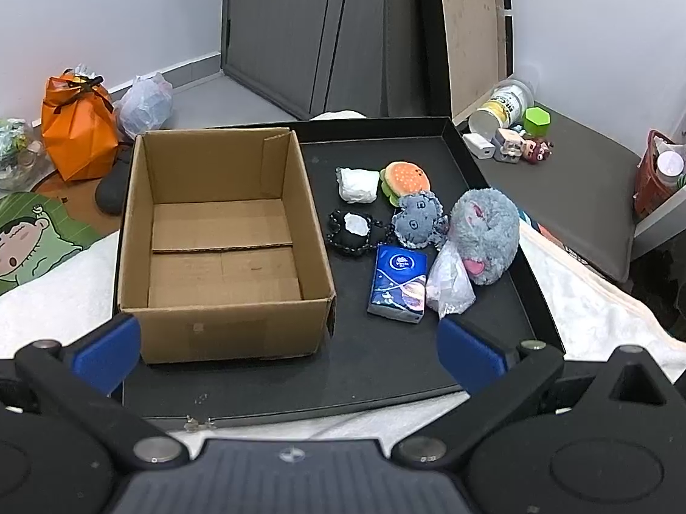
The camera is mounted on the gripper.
[request] How far from the burger toy near column 405, row 180 is the black tray near column 357, row 369? Reply in plain English.
[reply] A straight line from the black tray near column 357, row 369 to the burger toy near column 405, row 180 would be 22.1 cm long.
[request] How far from the white wad near column 357, row 186 is the white cloth near column 22, row 308? Reply in plain English.
[reply] A straight line from the white cloth near column 22, row 308 to the white wad near column 357, row 186 would be 36.6 cm long.
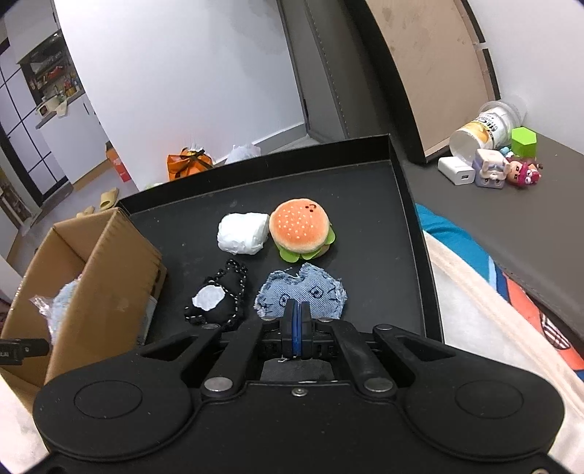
[request] How far from the black tray near column 365, row 175 is the burger plush near column 301, row 229? Reply in plain English.
[reply] A straight line from the burger plush near column 301, row 229 to the black tray near column 365, row 175 would be 11.0 cm long.
[request] How far from the white wad near column 241, row 233 is the box near column 106, row 277? Reply in plain English.
[reply] A straight line from the box near column 106, row 277 to the white wad near column 241, row 233 would be 12.7 cm long.
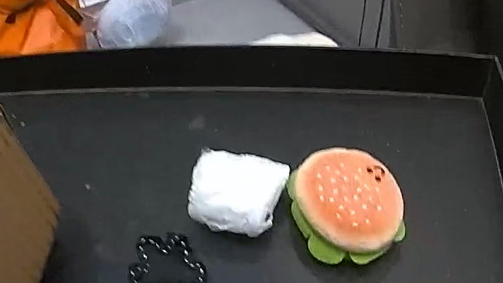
[request] How far from the white wrapped wad near column 237, row 189 is the burger plush near column 349, row 203? Reply in plain English.
[reply] A straight line from the burger plush near column 349, row 203 to the white wrapped wad near column 237, row 189 would be 5.4 cm long.
